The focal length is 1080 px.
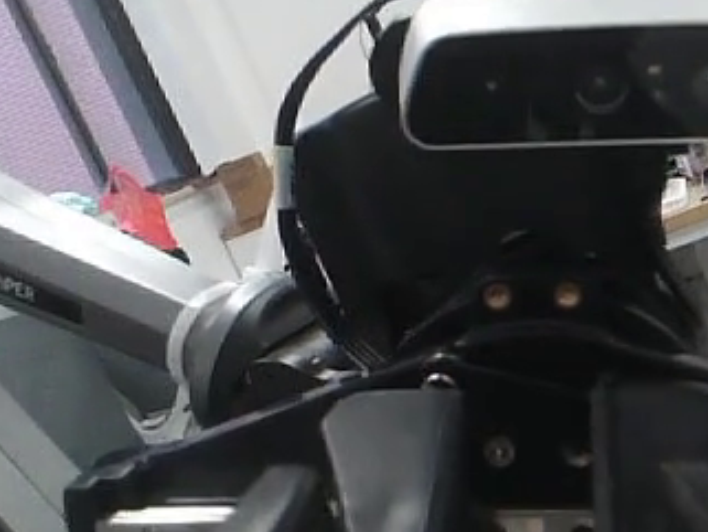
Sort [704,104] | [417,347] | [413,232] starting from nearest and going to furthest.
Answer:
[704,104] → [417,347] → [413,232]

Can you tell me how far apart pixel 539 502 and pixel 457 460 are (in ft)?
0.102

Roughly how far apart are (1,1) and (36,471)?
4.230 meters

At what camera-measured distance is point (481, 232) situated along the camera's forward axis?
0.214 m

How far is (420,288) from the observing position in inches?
9.10

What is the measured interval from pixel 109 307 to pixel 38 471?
8.5cm

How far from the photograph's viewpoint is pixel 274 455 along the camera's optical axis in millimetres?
196

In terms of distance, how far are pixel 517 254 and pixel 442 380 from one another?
36mm

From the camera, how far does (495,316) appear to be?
196 mm

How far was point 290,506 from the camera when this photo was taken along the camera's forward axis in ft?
0.347

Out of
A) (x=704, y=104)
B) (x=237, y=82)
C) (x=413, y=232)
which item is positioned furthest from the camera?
(x=237, y=82)

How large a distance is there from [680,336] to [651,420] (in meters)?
0.037

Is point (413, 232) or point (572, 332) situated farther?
point (413, 232)

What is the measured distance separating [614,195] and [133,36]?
16.268 ft

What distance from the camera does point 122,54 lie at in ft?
15.935

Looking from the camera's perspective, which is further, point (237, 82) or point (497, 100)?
point (237, 82)

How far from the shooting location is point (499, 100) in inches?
7.57

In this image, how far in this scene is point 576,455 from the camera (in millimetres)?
184

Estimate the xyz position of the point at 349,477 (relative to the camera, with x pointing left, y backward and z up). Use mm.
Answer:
(1, -161, -31)

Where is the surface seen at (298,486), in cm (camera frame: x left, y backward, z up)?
(0.5, -11.1, -2.2)

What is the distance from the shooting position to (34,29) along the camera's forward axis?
174.92 inches

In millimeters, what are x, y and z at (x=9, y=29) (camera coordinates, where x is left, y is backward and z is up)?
(1301, -4325, 904)
